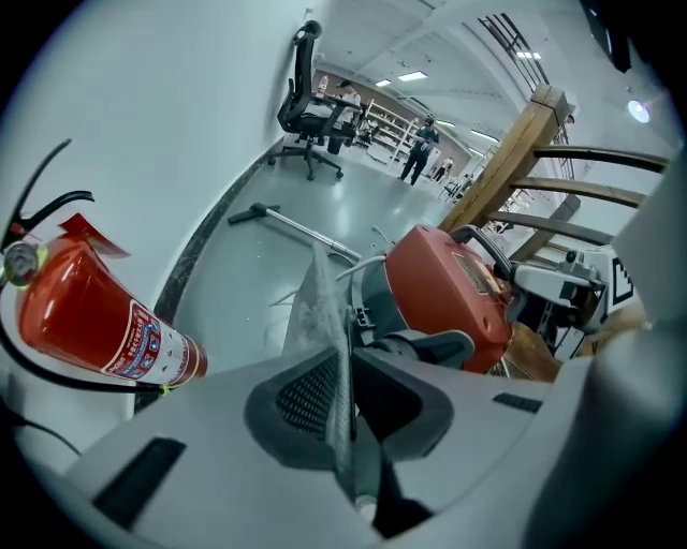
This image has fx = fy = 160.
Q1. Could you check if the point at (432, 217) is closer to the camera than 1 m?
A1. No.

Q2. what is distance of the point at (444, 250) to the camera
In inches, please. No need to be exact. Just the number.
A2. 7

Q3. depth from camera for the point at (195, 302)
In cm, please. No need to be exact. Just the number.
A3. 40

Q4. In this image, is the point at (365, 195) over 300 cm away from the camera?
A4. No.

